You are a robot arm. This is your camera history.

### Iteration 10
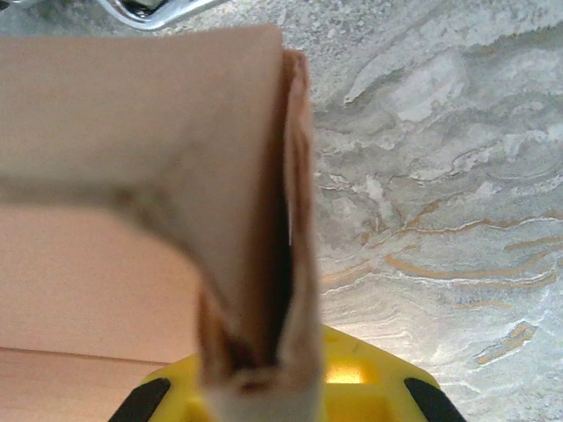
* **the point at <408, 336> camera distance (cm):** 13.5

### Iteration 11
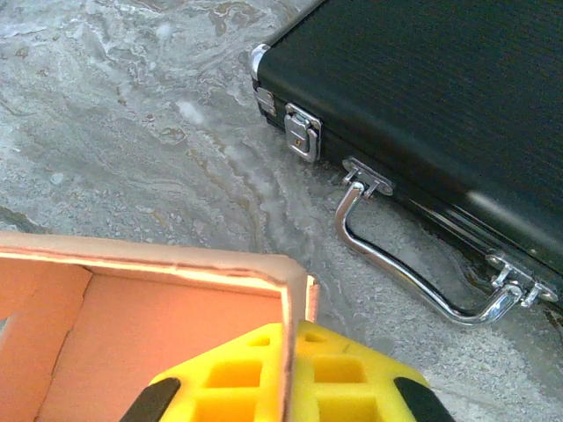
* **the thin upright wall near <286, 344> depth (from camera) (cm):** 7.5
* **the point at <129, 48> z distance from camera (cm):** 32.1

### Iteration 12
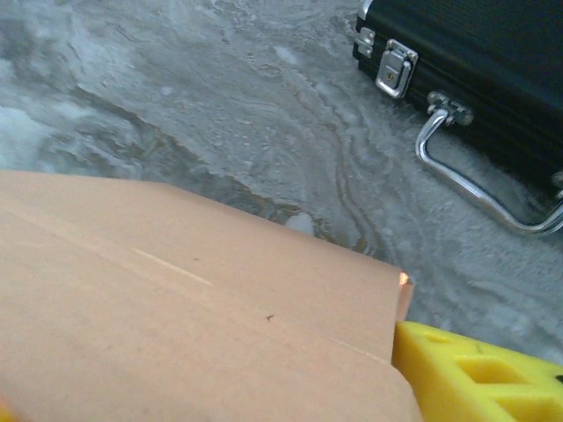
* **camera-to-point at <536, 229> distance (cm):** 20.8
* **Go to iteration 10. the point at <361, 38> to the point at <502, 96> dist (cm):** 4.8
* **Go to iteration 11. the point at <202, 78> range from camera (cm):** 29.4
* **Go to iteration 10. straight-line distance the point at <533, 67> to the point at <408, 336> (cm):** 10.1
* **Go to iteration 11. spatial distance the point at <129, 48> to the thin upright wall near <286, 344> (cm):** 33.9
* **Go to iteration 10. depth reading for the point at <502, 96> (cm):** 10.3
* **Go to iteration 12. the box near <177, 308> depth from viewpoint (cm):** 7.6
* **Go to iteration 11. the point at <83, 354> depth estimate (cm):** 19.9
